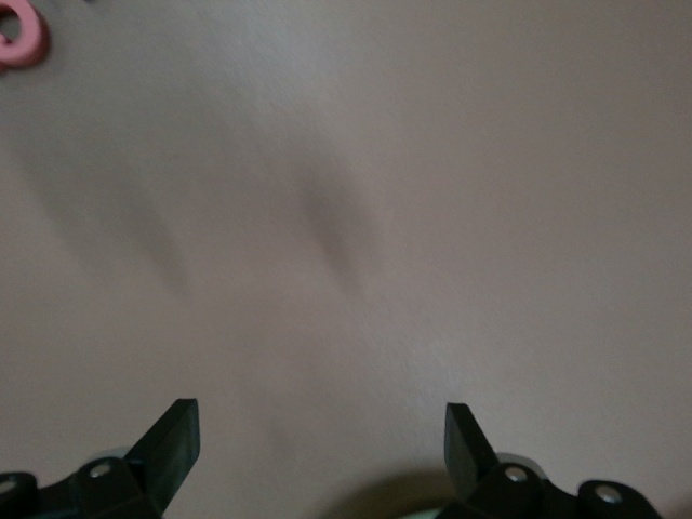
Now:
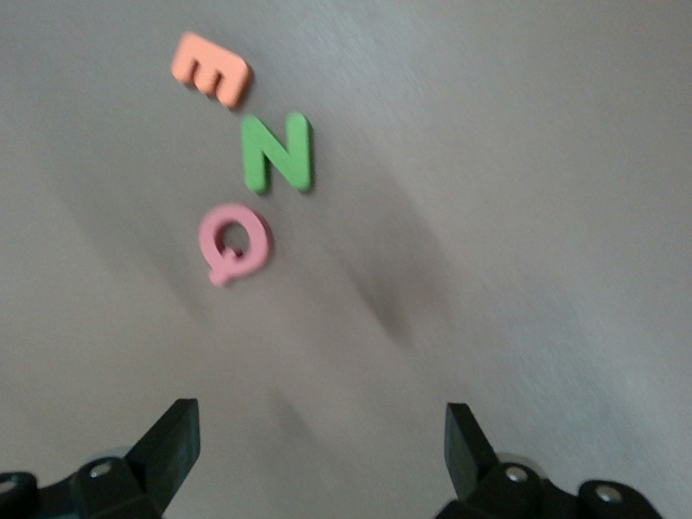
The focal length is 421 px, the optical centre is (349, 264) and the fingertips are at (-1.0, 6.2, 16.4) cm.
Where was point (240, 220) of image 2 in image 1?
[12, 5]
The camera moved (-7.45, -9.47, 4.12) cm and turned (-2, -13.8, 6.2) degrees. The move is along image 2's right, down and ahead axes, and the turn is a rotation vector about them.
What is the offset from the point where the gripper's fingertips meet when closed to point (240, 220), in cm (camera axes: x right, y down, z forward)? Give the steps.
Match in image 1: (12, 5)
Lens distortion: small
With the camera's turn undone = (12, 5) rotated by (2, 13.8, -6.2) degrees = (127, 53)
Disparity in y = 53 - 220 = -167 px
Pixels from centre = 53 - 264 = -211 px
Depth = (focal length * move down - pixels from centre * move ahead) / disparity = (421 * (-9.47) - (-211) * 4.12) / (-167) = (-3986.87 - (-869.32)) / (-167) = -3117.55 / (-167) = 18.7 cm
Right of the camera = (x - centre x) * depth / focal length = (240 - 349) * 18.7 / 421 = -4.8 cm
Down from the camera = (y - centre y) * depth / focal length = (220 - 264) * 18.7 / 421 = -2.0 cm
Offset = (right, down, depth) - fingertips = (-4.8, -2.0, 18.7) - (-1.0, 6.2, 16.4) = (-3.8, -8.2, 2.3) cm
Would the fingertips close on that exact spot? no
